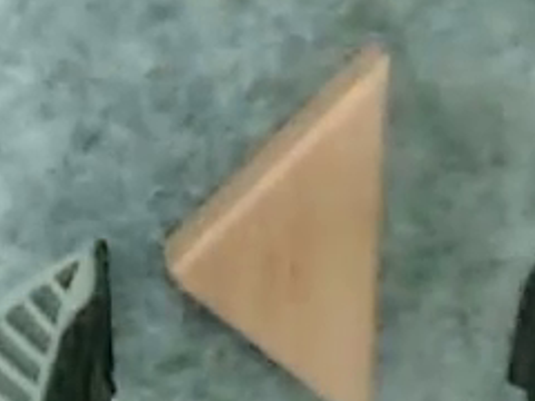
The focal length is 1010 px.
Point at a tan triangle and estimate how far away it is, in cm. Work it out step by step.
Pixel: (297, 239)
Endpoints: (178, 225), (380, 236)
Size in the image = sqrt((380 - 178)**2 + (236 - 225)**2) = 202 px
Real size ~ 2.4 cm
Depth = focal length * real size / size in the image = 1010 * 2.4 / 202 = 12.0 cm
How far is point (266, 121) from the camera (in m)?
0.117
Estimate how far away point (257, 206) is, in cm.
11.3
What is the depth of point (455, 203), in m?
0.123
